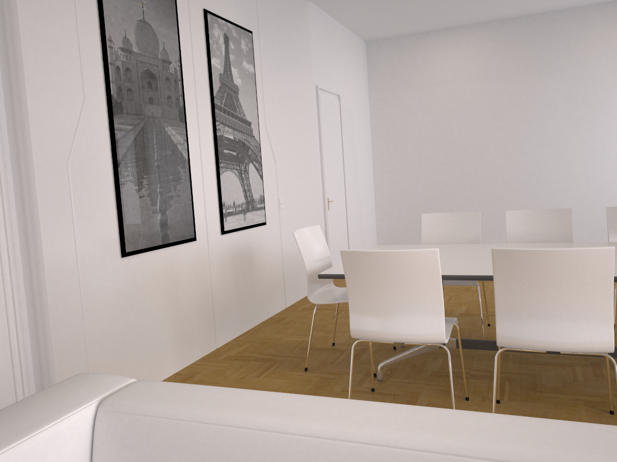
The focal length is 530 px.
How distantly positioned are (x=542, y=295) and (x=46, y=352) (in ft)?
8.07

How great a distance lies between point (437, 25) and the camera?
822cm

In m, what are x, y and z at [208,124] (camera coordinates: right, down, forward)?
(-0.78, -0.75, 4.18)

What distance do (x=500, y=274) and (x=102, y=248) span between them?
7.16 feet

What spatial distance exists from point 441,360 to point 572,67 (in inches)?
238

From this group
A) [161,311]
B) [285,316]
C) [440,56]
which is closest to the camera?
[161,311]

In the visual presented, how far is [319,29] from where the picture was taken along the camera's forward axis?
22.8 ft

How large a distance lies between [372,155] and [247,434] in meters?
8.34

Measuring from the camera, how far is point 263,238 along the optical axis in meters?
4.96

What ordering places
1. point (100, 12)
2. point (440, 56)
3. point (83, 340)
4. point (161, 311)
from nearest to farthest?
point (83, 340) → point (100, 12) → point (161, 311) → point (440, 56)

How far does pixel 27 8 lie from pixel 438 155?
273 inches

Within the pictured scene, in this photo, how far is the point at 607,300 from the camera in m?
2.24

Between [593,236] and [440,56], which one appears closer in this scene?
[593,236]

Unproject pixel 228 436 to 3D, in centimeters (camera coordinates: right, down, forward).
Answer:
(-14, 39, 97)

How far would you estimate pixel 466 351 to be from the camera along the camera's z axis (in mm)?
3747

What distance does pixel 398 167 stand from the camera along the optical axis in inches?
351

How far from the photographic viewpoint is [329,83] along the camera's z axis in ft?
23.7

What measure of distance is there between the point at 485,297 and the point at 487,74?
5.12 metres

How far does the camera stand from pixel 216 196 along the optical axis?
4249 mm

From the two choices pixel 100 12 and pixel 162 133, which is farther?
pixel 162 133

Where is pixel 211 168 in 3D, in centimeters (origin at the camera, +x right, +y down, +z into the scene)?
(-76, -40, 421)

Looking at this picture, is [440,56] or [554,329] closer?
[554,329]

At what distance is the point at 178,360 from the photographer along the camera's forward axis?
373 centimetres
